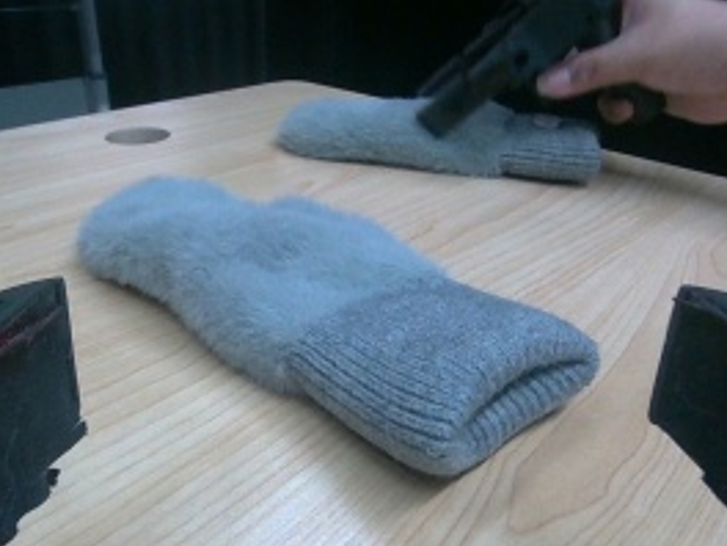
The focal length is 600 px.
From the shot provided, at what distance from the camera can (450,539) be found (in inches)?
6.16

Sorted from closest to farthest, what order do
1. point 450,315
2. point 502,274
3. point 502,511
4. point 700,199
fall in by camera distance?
point 502,511 → point 450,315 → point 502,274 → point 700,199

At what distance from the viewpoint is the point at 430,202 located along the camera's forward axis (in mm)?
369

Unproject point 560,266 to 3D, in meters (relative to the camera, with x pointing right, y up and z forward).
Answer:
(0.096, 0.003, 0.303)

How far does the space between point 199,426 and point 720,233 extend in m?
0.310

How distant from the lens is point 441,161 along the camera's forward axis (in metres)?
0.410

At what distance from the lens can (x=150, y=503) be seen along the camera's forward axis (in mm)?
157

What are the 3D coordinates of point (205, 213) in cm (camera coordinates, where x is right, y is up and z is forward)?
(-6.7, 2.5, 24.7)

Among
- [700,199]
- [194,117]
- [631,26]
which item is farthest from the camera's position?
[194,117]

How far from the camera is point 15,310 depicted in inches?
2.87

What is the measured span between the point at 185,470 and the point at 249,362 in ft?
0.149

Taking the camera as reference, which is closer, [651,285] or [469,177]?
[651,285]

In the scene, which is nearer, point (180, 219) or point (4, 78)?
point (180, 219)

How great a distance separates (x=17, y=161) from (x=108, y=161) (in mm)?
64

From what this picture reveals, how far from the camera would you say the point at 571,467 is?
0.183m

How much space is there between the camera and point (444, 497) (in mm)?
169

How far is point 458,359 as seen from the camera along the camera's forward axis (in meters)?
0.171

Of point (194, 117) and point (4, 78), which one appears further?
point (4, 78)

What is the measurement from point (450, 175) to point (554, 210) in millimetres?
77

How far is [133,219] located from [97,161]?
0.587 feet

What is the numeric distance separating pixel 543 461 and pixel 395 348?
0.188 feet

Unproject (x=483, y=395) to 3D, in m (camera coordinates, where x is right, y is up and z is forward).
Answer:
(0.033, -0.034, 0.168)

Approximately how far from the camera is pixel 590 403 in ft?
0.688
